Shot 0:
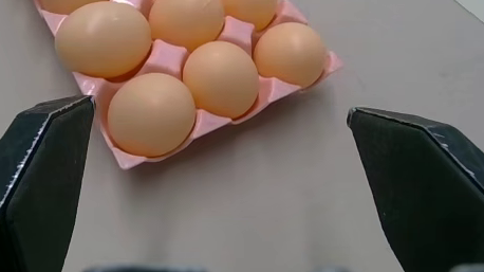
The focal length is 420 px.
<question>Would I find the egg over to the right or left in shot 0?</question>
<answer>left</answer>
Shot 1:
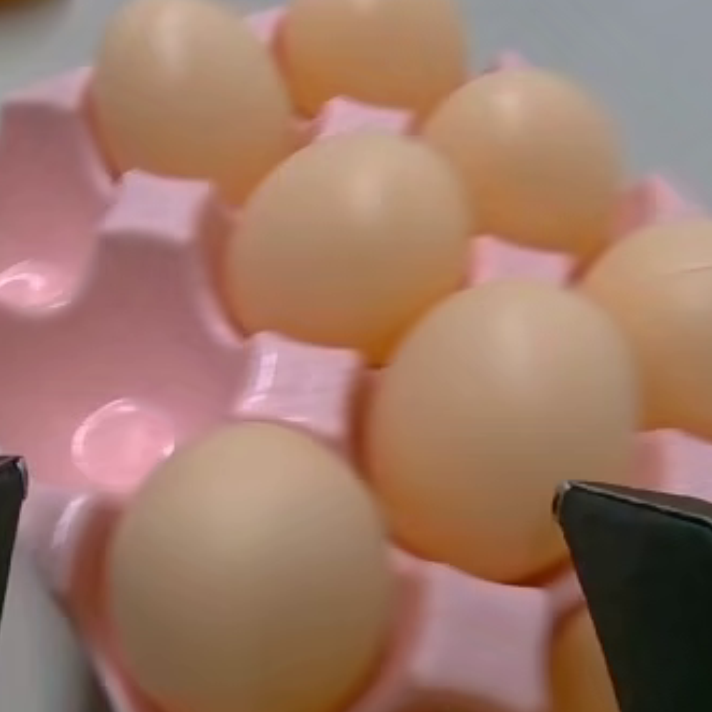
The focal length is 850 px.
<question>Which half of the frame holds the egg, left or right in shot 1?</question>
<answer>left</answer>
